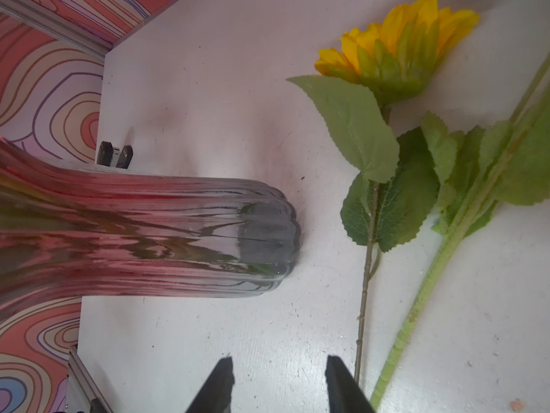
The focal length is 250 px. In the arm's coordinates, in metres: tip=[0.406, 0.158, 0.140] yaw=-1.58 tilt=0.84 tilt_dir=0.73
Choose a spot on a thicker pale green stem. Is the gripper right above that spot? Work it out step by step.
Thicker pale green stem: at (421, 290)
Where the gripper would land: (381, 313)
Gap right in the picture ≈ 0.029 m
Gap up in the picture ≈ 0.019 m
Picture right, in the arm's axes = (cos(yaw), sin(yaw)) = (cos(-1.58), sin(-1.58)) = (-0.009, -1.000)
Picture up, in the arm's axes = (-sin(yaw), cos(yaw)) = (1.000, -0.009)
Move = gap right * picture right + gap up * picture up = 0.029 * (-0.009, -1.000) + 0.019 * (1.000, -0.009) = (0.019, -0.029) m
Goal = tip + move = (0.406, 0.158) + (0.019, -0.029) = (0.425, 0.129) m
Length of the move = sqrt(0.019^2 + (-0.029)^2) = 0.035 m
Lined up (within 0.02 m)? 0.035 >= 0.02, so no
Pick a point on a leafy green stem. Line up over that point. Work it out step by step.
Leafy green stem: at (453, 239)
Where the gripper would land: (381, 313)
Gap right in the picture ≈ 0.051 m
Gap up in the picture ≈ 0.051 m
Picture right, in the arm's axes = (cos(yaw), sin(yaw)) = (cos(-1.58), sin(-1.58)) = (-0.009, -1.000)
Picture up, in the arm's axes = (-sin(yaw), cos(yaw)) = (1.000, -0.009)
Move = gap right * picture right + gap up * picture up = 0.051 * (-0.009, -1.000) + 0.051 * (1.000, -0.009) = (0.051, -0.051) m
Goal = tip + move = (0.406, 0.158) + (0.051, -0.051) = (0.457, 0.107) m
Length of the move = sqrt(0.051^2 + (-0.051)^2) = 0.072 m
Lined up already (within 0.02 m)? 0.072 >= 0.02, so no
